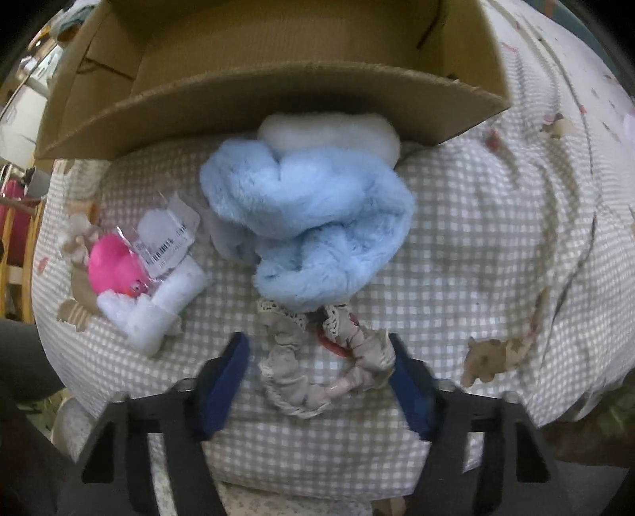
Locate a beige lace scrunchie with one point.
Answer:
[318, 365]

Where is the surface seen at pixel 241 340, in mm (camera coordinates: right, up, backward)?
(-33, -29, -104)

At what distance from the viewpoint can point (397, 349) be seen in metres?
0.101

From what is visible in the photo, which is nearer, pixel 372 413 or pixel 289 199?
pixel 289 199

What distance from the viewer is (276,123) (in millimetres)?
83

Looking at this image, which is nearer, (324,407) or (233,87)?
(233,87)

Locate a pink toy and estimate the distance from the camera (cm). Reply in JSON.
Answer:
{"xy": [113, 266], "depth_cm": 11.3}

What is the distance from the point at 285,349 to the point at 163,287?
0.075 m

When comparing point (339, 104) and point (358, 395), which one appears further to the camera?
point (358, 395)

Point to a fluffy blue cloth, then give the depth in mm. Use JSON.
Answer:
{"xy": [314, 222], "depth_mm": 79}

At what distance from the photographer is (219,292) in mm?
130

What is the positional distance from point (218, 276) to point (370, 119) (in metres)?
0.111

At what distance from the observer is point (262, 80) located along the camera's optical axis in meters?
0.062

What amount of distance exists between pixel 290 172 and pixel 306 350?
0.084 m

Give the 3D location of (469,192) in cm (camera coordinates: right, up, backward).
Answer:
(8.3, 4.4, -10.6)

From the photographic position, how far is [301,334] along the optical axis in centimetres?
11.7

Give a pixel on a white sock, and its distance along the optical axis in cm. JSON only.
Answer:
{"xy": [159, 314], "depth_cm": 11.0}

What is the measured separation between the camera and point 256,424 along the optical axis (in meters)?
0.115

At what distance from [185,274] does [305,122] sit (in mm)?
96

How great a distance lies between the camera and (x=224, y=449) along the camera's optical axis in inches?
4.46

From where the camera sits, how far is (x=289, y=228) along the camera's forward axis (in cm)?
8.0
